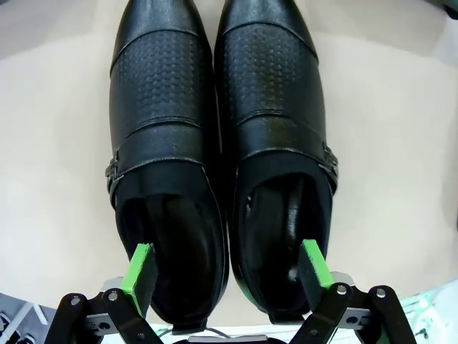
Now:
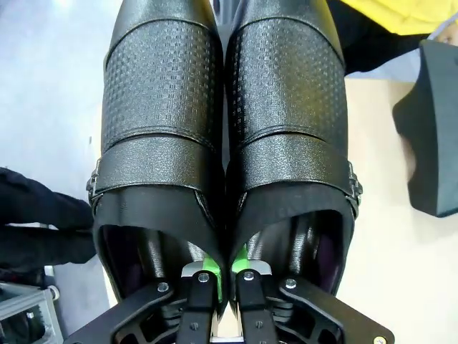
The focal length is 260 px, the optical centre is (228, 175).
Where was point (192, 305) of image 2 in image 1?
on the gripper
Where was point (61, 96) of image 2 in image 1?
out of view
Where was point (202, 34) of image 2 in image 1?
moved
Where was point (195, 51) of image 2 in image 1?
moved
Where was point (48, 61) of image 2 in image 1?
out of view
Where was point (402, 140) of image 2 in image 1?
out of view
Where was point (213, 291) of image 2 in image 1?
on the gripper
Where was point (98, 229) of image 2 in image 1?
on the gripper
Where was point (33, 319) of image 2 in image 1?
out of view
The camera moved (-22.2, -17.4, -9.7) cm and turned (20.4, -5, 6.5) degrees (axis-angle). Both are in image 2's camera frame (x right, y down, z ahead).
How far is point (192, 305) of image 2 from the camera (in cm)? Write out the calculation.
In image 1: it moves with the camera, so can't triangulate
Estimated depth ≈ 8.7 cm
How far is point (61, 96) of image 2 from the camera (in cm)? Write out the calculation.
In image 1: out of view, so can't triangulate
Estimated depth ≈ 126.6 cm
